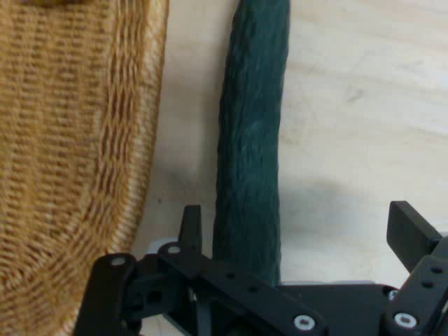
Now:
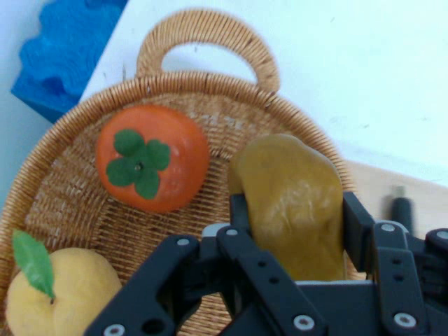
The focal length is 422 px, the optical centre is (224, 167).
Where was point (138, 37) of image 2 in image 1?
out of view
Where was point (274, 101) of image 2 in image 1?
out of view
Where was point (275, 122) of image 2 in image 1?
out of view
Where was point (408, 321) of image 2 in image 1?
on the gripper
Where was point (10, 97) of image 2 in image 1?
out of view
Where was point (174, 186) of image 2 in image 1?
out of view
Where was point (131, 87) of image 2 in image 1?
out of view
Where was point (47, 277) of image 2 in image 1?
out of view
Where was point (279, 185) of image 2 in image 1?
out of view
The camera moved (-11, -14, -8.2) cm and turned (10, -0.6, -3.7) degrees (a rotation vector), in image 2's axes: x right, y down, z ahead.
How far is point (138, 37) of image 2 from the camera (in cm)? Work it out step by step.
Match in image 1: out of view, so can't triangulate
Depth ~ 43.6 cm
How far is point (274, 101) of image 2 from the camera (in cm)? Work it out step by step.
Match in image 1: out of view, so can't triangulate
Depth ~ 31.8 cm
